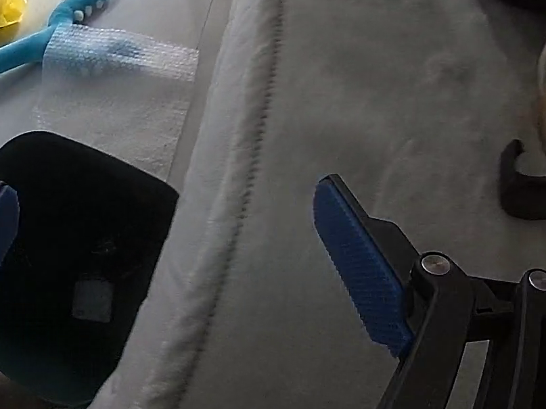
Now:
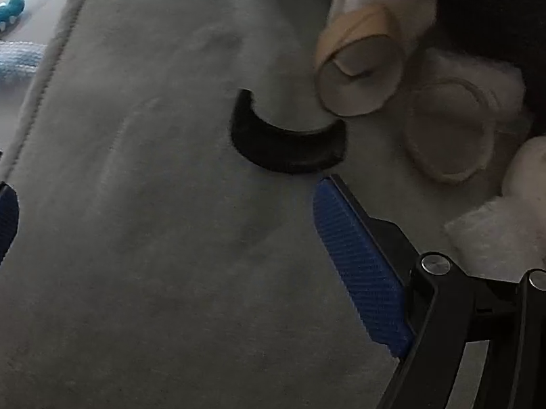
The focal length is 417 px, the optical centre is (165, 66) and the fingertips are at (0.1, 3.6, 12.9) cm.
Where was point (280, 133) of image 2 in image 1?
[528, 180]
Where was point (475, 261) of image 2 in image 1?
out of view
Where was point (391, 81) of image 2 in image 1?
out of view
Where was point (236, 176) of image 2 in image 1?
[494, 226]
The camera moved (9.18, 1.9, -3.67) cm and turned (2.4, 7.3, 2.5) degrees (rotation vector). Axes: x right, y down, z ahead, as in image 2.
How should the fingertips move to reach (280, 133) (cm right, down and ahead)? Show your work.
Match in image 1: (528, 180)
Lens distortion: too large to triangulate
Depth ≈ 17.5 cm
Right of the camera ≈ 5.0 cm
Down from the camera ≈ 2.9 cm
From the fingertips = (right, down, depth) - fingertips = (5.0, 2.9, 17.5) - (0.1, 3.6, 12.9) = (4.9, -0.7, 4.6) cm
If I closed now, would that point be between the fingertips? no
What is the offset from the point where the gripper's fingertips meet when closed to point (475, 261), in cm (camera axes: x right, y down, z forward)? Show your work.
Match in image 1: out of view, so can't triangulate
Depth ≈ 12.2 cm
Right of the camera ≈ 12.9 cm
Down from the camera ≈ 8.1 cm
From the fingertips = (right, down, depth) - fingertips = (12.9, 8.1, 12.2) - (0.1, 3.6, 12.9) = (12.8, 4.5, -0.7) cm
If I closed now, would that point be between the fingertips? no
